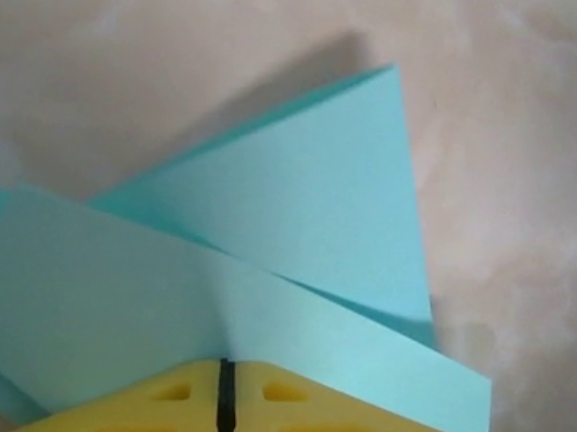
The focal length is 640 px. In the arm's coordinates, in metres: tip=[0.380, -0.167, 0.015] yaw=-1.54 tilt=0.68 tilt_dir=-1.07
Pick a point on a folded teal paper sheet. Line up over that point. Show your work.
Folded teal paper sheet: at (249, 234)
Spot straight below the gripper: (217, 383)
Gap right in the image ≈ 0.004 m
Gap up in the image ≈ 0.024 m
Image right, in the arm's axes = (cos(yaw), sin(yaw)) = (cos(-1.54), sin(-1.54)) = (0.031, -1.000)
Image up, in the arm's axes = (-sin(yaw), cos(yaw)) = (1.000, 0.031)
Move = gap right × image right + gap up × image up = 0.004 × (0.031, -1.000) + 0.024 × (1.000, 0.031) = (0.024, -0.003) m
Target = tip + move = (0.380, -0.167) + (0.024, -0.003) = (0.404, -0.170) m
Length of the move = √(0.024² + (-0.003)²) = 0.024 m
Lined up before the move (within 0.02 m)? 0.024 ≥ 0.02, so no
